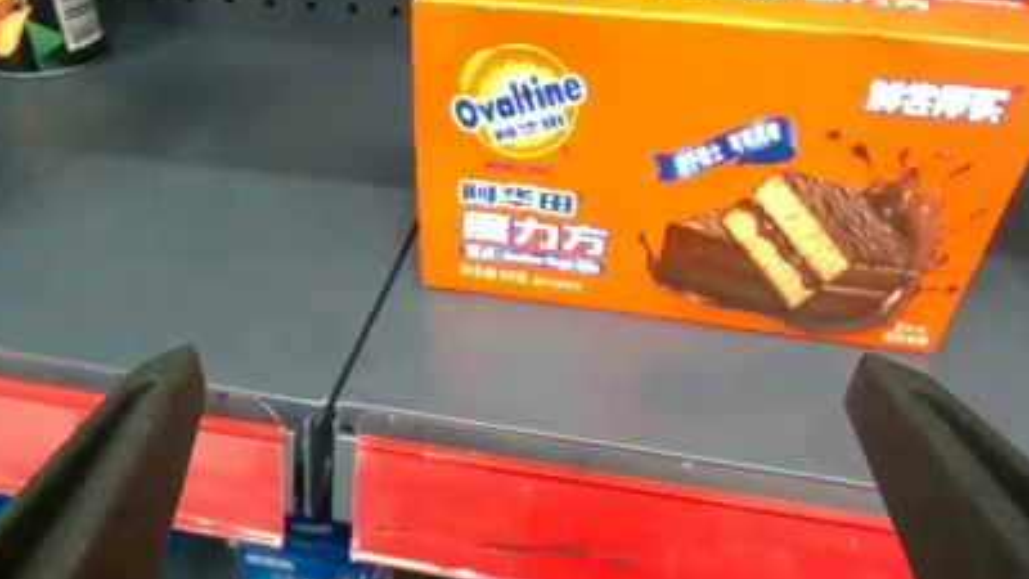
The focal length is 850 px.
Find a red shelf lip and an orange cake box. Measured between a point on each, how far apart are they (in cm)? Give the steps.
Red shelf lip: at (598, 536), depth ≈ 24.0 cm
Orange cake box: at (724, 150), depth ≈ 23.2 cm
Offset in the image plane ≈ 11.3 cm
Depth offset = 24.0 − 23.2 = 0.8 cm
Straight-line distance = √(offset in the image plane² + depth offset²) = √(11.3² + 0.8²) = 11.3 cm
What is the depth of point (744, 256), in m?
0.25
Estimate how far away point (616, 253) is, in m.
0.26
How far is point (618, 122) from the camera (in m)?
0.23
